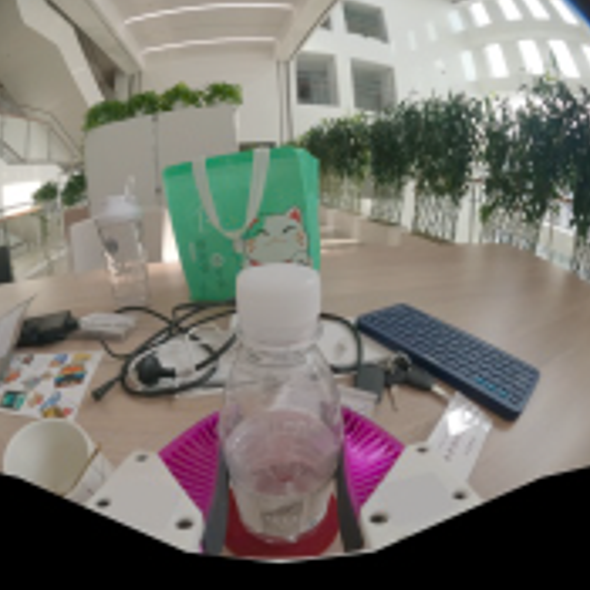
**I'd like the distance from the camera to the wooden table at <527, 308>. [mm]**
Roughly 469 mm.

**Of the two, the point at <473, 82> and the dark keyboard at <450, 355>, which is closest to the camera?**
The dark keyboard at <450, 355>.

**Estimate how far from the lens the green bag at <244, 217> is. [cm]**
Roughly 44.8 cm.

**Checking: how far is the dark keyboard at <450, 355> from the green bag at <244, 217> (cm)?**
Roughly 35.6 cm.

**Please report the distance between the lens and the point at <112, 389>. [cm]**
Roughly 28.4 cm.

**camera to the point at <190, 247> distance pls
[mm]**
Roughly 471 mm.

